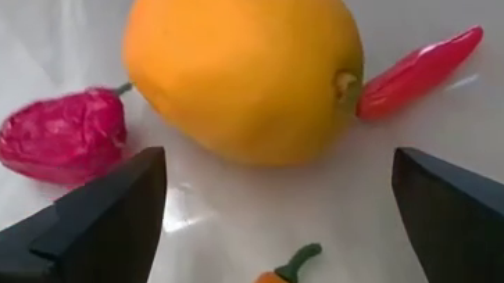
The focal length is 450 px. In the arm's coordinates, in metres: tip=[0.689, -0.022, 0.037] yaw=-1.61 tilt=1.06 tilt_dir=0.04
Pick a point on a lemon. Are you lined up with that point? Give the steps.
Lemon: at (243, 56)
Going straight down, the gripper lands at: (292, 222)
Gap right in the picture ~ -0.008 m
Gap up in the picture ~ 0.019 m
Picture right, in the arm's axes = (cos(yaw), sin(yaw)) = (cos(-1.61), sin(-1.61)) = (-0.039, -0.999)
Picture up, in the arm's axes = (-sin(yaw), cos(yaw)) = (0.999, -0.039)
Move = gap right * picture right + gap up * picture up = -0.008 * (-0.039, -0.999) + 0.019 * (0.999, -0.039) = (0.019, 0.007) m
New position = tip + move = (0.689, -0.022) + (0.019, 0.007) = (0.708, -0.015) m
Distance to move = sqrt(0.019**2 + 0.007**2) = 0.02025 m
Lined up (within 0.02 m)? 0.02025 >= 0.02, so no
